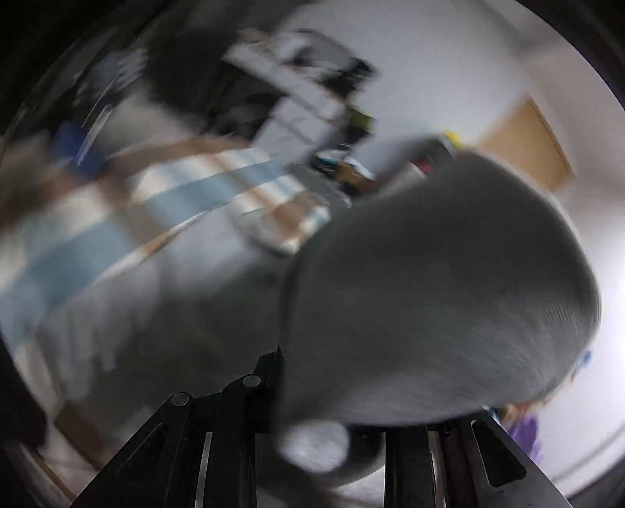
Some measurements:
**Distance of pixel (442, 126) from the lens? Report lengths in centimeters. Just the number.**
137.4

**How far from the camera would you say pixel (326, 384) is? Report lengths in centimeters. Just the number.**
6.4

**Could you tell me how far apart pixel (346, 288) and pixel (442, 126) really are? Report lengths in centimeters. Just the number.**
189.9

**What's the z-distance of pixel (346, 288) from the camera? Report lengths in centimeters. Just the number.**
6.7

